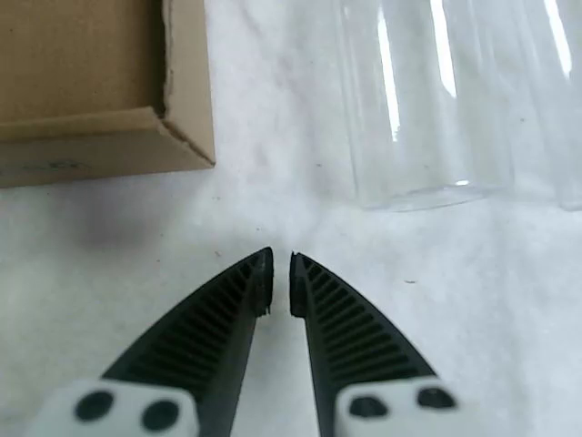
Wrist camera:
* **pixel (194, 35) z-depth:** 152 millimeters
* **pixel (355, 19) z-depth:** 195 millimeters
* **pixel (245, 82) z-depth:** 192 millimeters
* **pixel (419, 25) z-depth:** 195 millimeters
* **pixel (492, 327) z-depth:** 180 millimeters
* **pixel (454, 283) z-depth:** 183 millimeters
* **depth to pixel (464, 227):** 187 millimeters
